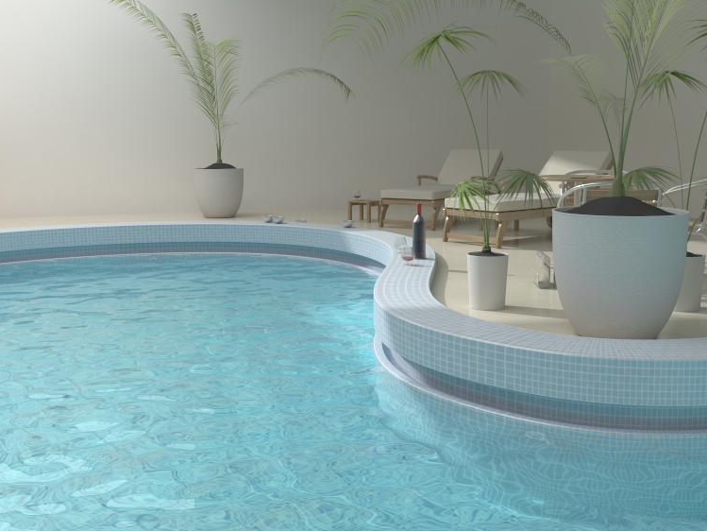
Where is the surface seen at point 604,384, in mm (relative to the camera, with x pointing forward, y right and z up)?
(3662, 1081, -509)

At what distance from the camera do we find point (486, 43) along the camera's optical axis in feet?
42.0

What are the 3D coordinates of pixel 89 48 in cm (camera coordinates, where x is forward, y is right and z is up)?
(1115, -358, 293)

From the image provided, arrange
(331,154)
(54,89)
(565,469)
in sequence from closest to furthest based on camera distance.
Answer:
1. (565,469)
2. (54,89)
3. (331,154)

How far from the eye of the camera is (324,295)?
22.6ft

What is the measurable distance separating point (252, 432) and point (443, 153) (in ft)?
31.6

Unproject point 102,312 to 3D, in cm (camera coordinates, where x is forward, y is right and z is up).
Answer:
(627, -189, -35)

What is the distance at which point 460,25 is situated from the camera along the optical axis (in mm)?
12627

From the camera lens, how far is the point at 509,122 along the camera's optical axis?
42.9ft

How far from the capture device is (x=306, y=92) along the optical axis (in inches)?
476

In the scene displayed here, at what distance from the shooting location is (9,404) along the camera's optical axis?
4.09m

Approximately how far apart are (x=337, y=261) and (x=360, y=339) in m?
3.39

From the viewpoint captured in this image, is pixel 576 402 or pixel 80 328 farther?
pixel 80 328

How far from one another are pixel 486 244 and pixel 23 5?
27.7 ft

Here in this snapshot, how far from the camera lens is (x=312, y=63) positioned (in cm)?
1206

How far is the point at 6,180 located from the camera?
11.1 m

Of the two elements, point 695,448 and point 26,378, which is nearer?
point 695,448

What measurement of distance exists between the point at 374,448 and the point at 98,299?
3949 millimetres

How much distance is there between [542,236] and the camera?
8.65 m

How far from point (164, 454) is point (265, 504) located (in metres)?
0.66

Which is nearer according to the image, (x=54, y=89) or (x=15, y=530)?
(x=15, y=530)

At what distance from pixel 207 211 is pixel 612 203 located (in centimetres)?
738

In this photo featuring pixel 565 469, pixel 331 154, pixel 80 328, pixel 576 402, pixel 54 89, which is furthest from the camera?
pixel 331 154
